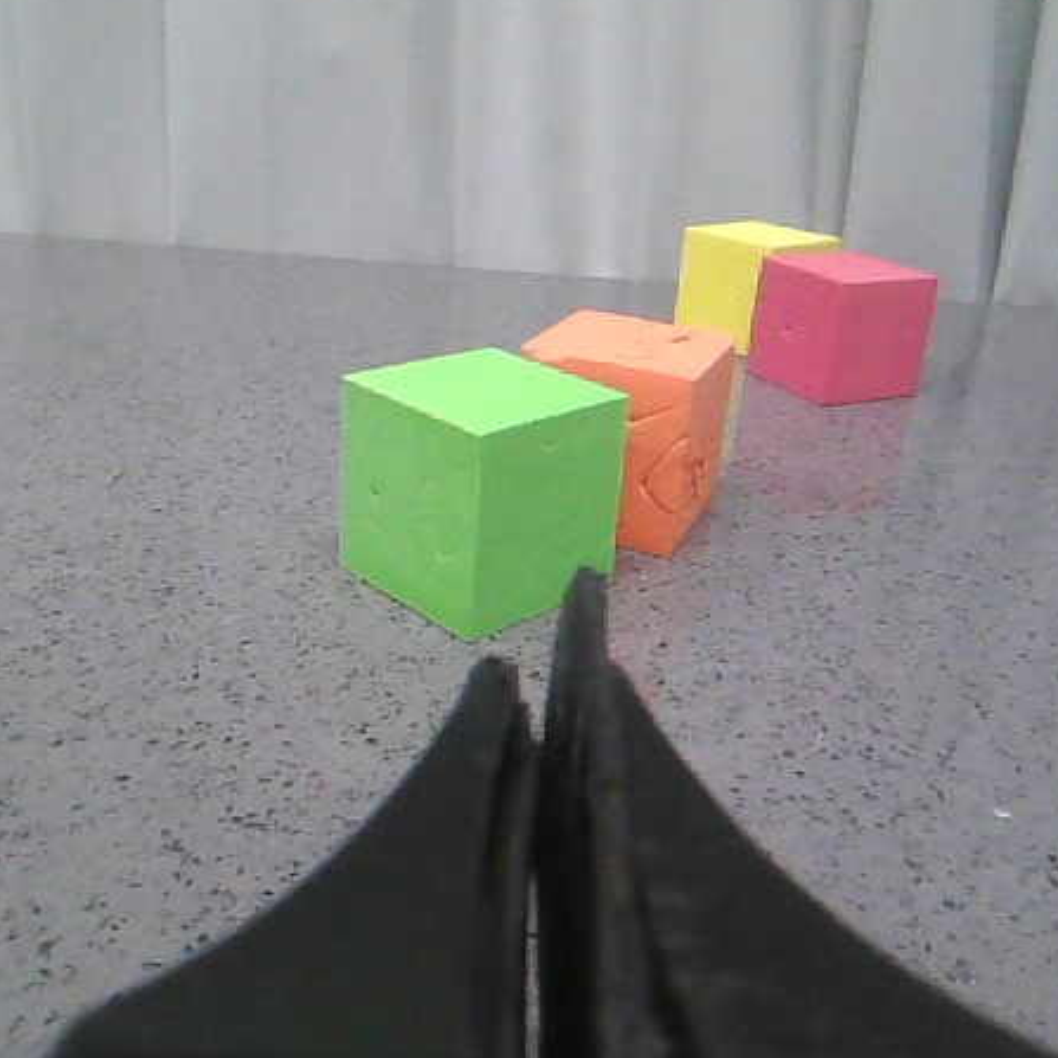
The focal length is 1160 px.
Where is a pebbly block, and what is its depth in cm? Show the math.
Pixel: (846, 318)
Edges: (755, 315), (928, 342)
Apparent span = √((928 - 755)² + (342 - 315)²) = 175 px
Physical span ≈ 8.3 cm
Distance from the camera = focal length · physical span / apparent span = 1160 · 8.3 / 175 = 55.0 cm
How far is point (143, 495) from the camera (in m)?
0.39
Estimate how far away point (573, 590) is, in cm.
13.1
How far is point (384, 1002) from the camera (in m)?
0.06
